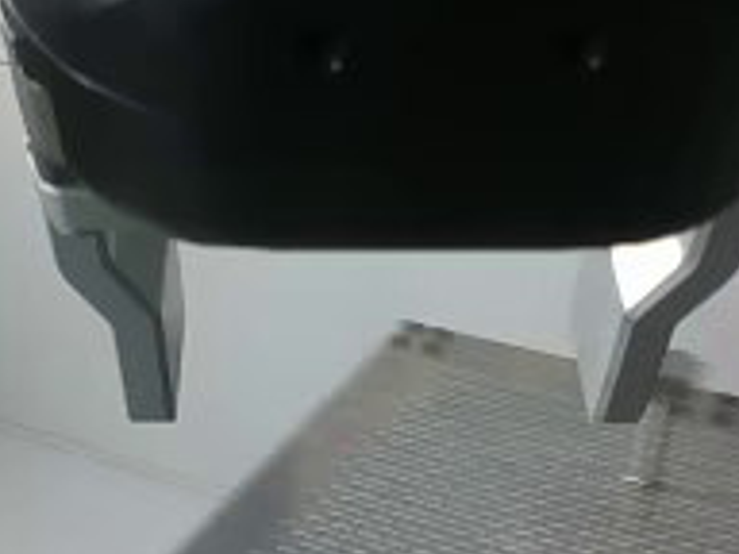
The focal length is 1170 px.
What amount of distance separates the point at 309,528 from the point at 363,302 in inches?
33.73

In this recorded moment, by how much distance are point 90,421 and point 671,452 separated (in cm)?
129.5

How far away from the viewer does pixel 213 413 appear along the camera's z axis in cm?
183.0

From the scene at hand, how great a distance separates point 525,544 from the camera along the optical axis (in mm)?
772

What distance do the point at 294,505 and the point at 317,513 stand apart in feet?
0.060

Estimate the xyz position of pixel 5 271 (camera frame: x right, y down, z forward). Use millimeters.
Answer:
(-602, -10, 1907)

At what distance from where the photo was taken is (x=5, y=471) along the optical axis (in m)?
1.972

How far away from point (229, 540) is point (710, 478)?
35.0 cm

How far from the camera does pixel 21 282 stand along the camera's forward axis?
1.903 meters

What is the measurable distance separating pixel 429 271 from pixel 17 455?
89.5cm

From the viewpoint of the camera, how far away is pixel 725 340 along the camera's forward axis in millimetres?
1436

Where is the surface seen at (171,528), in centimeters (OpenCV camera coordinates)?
(-31.8, 40.5, 184.3)

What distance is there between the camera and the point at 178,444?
1.891m

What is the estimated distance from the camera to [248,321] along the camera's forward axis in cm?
172.2

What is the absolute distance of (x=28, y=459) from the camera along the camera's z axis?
6.582ft

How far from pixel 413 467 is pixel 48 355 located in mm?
1239

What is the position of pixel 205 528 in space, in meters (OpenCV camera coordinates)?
(-0.109, 0.169, 0.770)

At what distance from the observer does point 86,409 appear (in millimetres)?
1955
